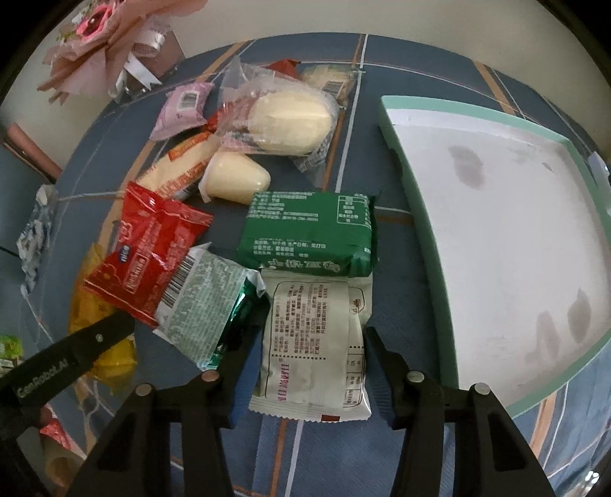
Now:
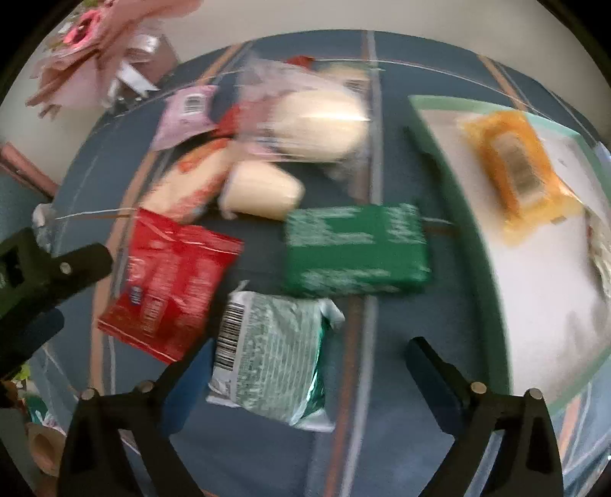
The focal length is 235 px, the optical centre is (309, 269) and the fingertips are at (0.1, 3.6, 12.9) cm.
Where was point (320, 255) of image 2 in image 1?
[270, 227]
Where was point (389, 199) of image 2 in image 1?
[347, 188]
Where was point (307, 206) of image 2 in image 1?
[270, 190]
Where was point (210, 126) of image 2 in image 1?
[201, 121]
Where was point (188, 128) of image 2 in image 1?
[183, 122]
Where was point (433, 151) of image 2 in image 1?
[395, 147]
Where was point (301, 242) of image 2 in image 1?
[256, 214]
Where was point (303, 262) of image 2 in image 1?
[255, 231]
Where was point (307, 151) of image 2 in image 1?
[274, 145]
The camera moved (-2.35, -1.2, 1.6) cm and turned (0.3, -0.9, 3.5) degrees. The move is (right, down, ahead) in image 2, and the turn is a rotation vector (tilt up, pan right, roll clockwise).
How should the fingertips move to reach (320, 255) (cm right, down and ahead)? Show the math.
Same point in image 1: (270, 227)
Lens distortion: small
Corrected for the turn = (270, 227) rotated by (-0.3, 0.9, -3.5) degrees = (271, 231)
Disparity in x = 271 - 320 = -49 px
Pixels from centre = 271 - 309 = -38 px
Depth = (focal length * move right - pixels from centre * move ahead) / disparity = (235 * (-2.35) - (-38) * 1.6) / (-49) = (-552.25 - (-60.8)) / (-49) = -491.45 / (-49) = 10.0 cm
Right of the camera = (x - centre x) * depth / focal length = (320 - 309) * 10.0 / 235 = 0.5 cm
Down from the camera = (y - centre y) * depth / focal length = (255 - 269) * 10.0 / 235 = -0.6 cm
Offset = (right, down, depth) - fingertips = (0.5, -0.6, 10.0) - (0.1, 3.6, 12.9) = (0.4, -4.2, -2.9) cm
If I closed now, would that point be between the fingertips? no
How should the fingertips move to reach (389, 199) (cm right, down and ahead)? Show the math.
Same point in image 1: (347, 188)
Lens distortion: too large to triangulate
Estimated depth: about 13.8 cm
Right of the camera: about 5.0 cm
Down from the camera: about -4.4 cm
Offset = (right, down, depth) - fingertips = (5.0, -4.4, 13.8) - (0.1, 3.6, 12.9) = (4.9, -8.0, 0.9) cm
If I closed now, would that point be between the fingertips? no
